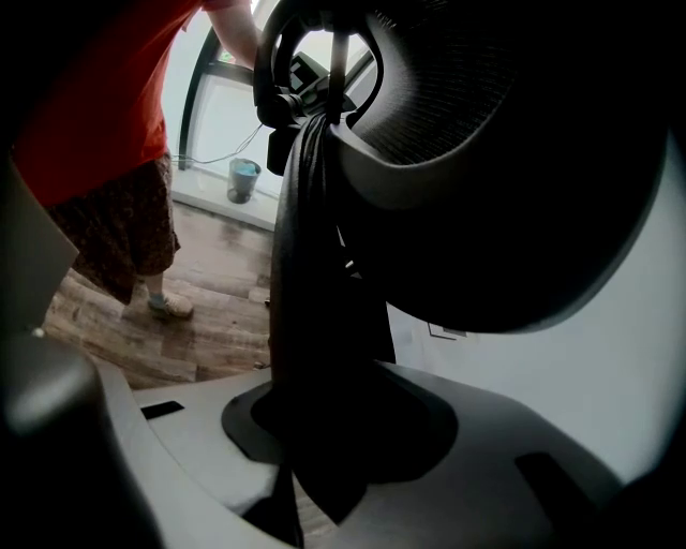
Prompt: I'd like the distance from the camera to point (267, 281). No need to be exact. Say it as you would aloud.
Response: one thousand twenty-six millimetres

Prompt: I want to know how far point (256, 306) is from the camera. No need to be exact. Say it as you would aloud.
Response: nine hundred seven millimetres

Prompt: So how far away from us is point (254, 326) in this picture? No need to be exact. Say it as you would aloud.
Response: eight hundred forty-three millimetres

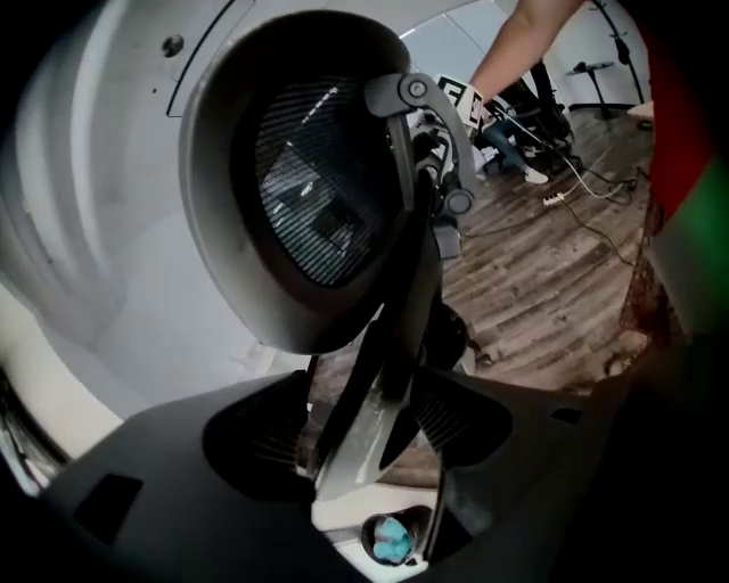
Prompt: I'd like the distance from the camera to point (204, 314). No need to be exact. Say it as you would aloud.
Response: one thousand three hundred twenty millimetres

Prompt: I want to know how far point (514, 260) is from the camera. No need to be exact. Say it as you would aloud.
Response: nine hundred seventy-five millimetres

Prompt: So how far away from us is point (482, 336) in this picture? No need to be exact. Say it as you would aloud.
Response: eight hundred ninety-eight millimetres

